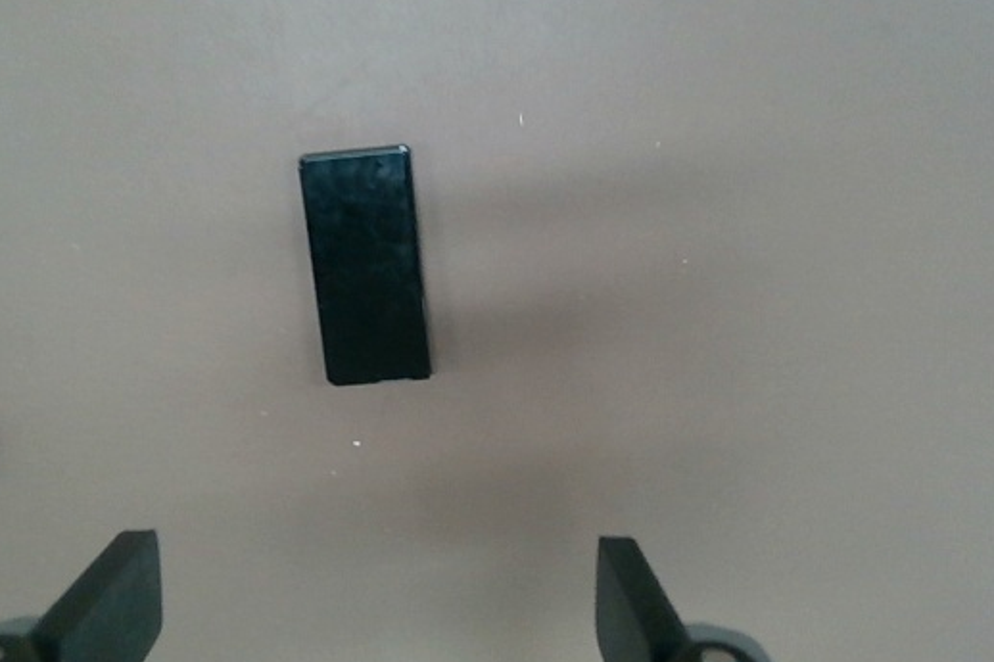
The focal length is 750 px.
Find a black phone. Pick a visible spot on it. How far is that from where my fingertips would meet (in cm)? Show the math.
Where the fingertips would meet: at (385, 553), depth ≈ 16.4 cm
Black phone: at (359, 202), depth ≈ 47.9 cm
Forward = object depth - fingertip depth = 47.9 - 16.4 = 31.5 cm
Right of the fingertips ≈ -3.7 cm
Down from the fingertips ≈ -11.2 cm
Straight-line distance = √(forward² + right² + down²) = √(31.5² + (-3.7)² + (-11.2)²) = 33.6 cm
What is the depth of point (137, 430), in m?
0.527
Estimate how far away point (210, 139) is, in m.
0.477
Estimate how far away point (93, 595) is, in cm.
12.3
